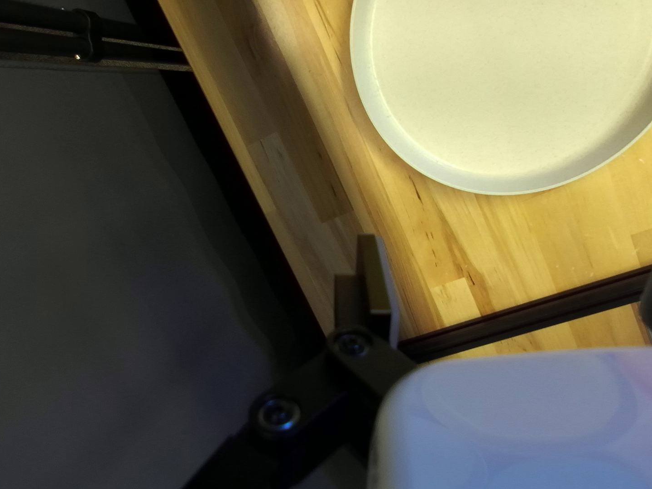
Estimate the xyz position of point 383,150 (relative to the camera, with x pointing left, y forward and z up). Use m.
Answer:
(-0.051, 0.436, 0.085)

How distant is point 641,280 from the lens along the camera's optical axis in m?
0.418

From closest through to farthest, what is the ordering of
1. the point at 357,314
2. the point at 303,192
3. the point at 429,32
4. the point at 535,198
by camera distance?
1. the point at 357,314
2. the point at 429,32
3. the point at 535,198
4. the point at 303,192

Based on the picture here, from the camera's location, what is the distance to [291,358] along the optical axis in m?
0.608

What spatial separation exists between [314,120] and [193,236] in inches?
7.52

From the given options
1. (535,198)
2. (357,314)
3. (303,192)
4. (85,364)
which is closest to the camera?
(357,314)

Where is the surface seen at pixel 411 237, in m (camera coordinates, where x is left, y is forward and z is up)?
(-0.081, 0.456, 0.006)

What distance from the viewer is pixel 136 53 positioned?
0.565 meters

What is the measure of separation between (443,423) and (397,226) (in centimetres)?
39.2

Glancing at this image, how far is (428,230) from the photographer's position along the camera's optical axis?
1.478 ft

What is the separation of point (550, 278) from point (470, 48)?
0.213 meters

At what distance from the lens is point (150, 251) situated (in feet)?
1.511

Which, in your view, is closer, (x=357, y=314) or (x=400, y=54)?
(x=357, y=314)

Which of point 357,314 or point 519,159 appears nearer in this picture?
point 357,314

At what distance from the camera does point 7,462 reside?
0.284m

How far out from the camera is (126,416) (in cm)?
37.0

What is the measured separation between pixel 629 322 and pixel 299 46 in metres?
0.383

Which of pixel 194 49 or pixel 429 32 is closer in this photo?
pixel 429 32

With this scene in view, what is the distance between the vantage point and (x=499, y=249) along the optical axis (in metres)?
0.443

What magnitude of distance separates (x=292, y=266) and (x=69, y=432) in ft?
0.790

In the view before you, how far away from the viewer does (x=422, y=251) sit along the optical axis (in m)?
0.458

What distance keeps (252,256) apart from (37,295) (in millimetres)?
296

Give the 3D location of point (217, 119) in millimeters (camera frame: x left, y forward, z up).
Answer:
(103, 458, 118)
